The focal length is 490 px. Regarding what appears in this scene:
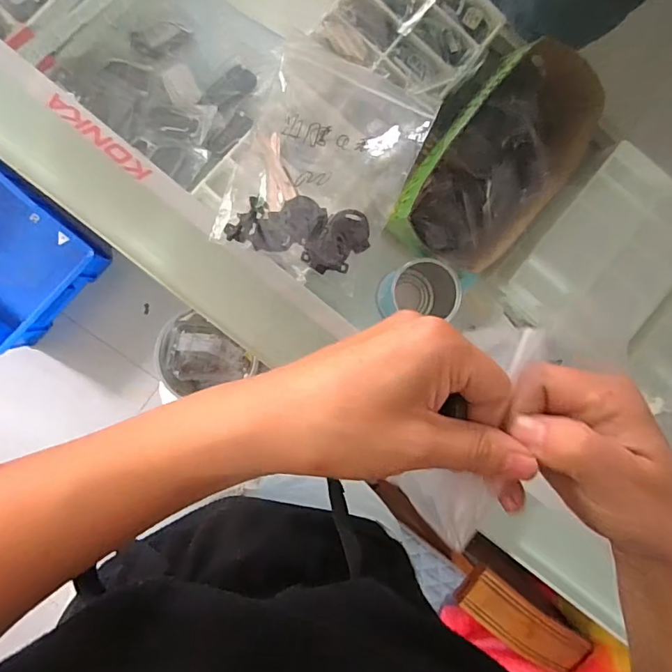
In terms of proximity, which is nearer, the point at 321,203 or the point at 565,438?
the point at 565,438

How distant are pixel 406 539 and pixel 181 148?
727 millimetres

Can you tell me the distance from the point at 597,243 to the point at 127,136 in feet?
1.984

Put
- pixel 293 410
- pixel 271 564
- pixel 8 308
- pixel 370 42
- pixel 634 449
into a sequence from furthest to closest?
pixel 8 308
pixel 370 42
pixel 271 564
pixel 634 449
pixel 293 410

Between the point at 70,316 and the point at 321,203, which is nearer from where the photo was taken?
the point at 321,203

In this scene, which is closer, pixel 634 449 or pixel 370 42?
pixel 634 449

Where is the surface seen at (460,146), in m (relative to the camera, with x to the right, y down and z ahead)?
(0.155, -0.236, 0.606)

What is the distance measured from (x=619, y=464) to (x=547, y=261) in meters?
0.496

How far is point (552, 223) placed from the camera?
624 mm

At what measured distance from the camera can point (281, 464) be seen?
0.172 metres

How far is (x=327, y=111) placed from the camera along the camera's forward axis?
59.4cm

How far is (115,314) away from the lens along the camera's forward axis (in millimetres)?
1173

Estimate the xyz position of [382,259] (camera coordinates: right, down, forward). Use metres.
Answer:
(0.064, -0.105, 0.666)

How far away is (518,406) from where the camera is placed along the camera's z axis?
20.1cm

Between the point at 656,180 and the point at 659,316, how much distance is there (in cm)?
17.3

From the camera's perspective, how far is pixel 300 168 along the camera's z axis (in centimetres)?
34.8

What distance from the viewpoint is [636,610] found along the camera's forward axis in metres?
0.244

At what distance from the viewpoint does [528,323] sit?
24.54 inches

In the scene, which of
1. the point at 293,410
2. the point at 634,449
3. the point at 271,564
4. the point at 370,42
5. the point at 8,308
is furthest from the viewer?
the point at 8,308

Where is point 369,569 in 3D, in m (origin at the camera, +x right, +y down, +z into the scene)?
(0.024, 0.172, 0.357)

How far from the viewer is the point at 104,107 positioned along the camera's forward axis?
58.5 cm

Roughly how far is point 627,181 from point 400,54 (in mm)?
327

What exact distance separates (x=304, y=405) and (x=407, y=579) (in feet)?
0.850
